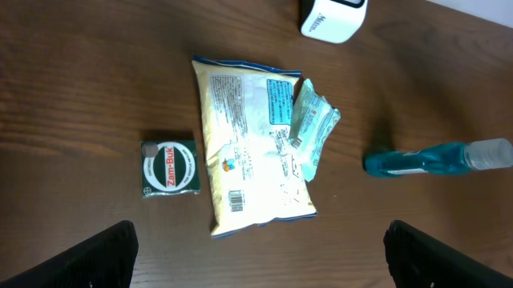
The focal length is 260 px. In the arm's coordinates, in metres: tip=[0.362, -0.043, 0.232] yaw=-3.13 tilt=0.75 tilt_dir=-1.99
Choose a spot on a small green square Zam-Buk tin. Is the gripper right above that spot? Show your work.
Small green square Zam-Buk tin: pixel (170, 156)
Going straight down, the gripper lands at: (185, 209)
Error right in the picture ≈ -0.024 m
Error up in the picture ≈ 0.060 m
Picture right, in the arm's axes = (cos(yaw), sin(yaw)) = (cos(-3.13), sin(-3.13)) = (-1.000, -0.012)
Picture up, in the arm's axes = (-sin(yaw), cos(yaw)) = (0.012, -1.000)
Move = error right × picture right + error up × picture up = -0.024 × (-1.000, -0.012) + 0.060 × (0.012, -1.000) = (0.025, -0.060) m
New position = tip + move = (0.362, -0.043) + (0.025, -0.060) = (0.387, -0.103) m
Distance to move = √(0.025² + (-0.060)²) = 0.065 m
Lined up (within 0.02 m)? 0.065 ≥ 0.02, so no
